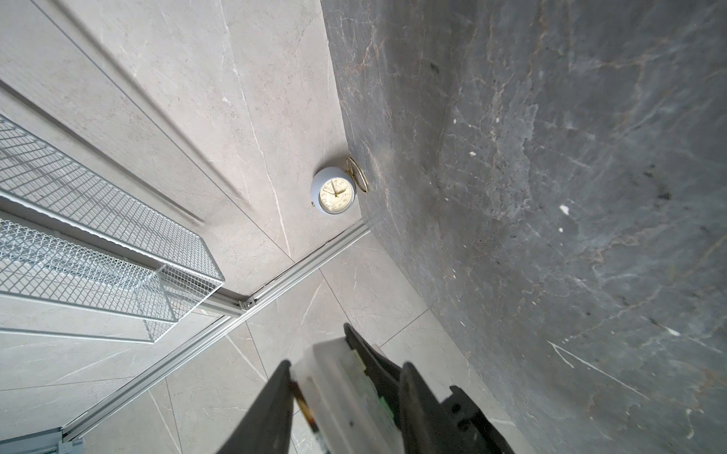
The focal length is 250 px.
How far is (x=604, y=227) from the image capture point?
13.8cm

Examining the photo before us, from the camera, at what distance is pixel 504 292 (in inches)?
10.33

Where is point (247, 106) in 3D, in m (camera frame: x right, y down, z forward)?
(-0.136, -0.153, 0.342)

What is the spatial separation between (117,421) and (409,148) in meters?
0.96

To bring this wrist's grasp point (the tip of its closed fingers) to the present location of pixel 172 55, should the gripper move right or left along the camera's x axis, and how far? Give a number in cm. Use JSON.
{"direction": "left", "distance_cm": 18.0}

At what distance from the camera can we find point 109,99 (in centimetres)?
26.0

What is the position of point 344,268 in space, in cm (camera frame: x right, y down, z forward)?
(-1.1, 11.2, 75.5)

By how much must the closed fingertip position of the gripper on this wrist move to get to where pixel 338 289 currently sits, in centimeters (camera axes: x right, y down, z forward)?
(-2.8, 11.7, 63.7)

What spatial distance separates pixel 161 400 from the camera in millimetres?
674

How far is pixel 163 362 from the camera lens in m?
0.69

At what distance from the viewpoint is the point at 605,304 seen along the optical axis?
0.538 ft

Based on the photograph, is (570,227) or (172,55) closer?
(570,227)

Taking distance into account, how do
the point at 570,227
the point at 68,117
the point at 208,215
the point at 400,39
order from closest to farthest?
the point at 570,227 → the point at 400,39 → the point at 68,117 → the point at 208,215

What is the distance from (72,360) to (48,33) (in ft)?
1.85

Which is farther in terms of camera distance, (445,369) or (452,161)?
(445,369)

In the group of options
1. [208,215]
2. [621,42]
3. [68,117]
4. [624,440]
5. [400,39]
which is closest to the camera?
[621,42]

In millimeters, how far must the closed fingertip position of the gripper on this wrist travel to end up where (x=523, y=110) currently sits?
157

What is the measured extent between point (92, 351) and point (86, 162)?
0.43 m

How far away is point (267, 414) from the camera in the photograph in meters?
0.07

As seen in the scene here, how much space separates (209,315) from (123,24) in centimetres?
60.6

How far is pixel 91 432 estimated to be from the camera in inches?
26.14

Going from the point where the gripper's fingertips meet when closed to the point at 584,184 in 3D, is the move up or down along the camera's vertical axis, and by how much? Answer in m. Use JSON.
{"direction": "up", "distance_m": 0.072}

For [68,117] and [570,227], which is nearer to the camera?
[570,227]

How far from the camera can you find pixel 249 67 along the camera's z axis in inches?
12.20

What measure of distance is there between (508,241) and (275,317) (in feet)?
2.15

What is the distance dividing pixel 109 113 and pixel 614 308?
462 millimetres

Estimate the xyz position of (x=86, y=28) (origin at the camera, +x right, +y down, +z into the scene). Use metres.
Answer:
(-0.225, -0.162, 0.219)
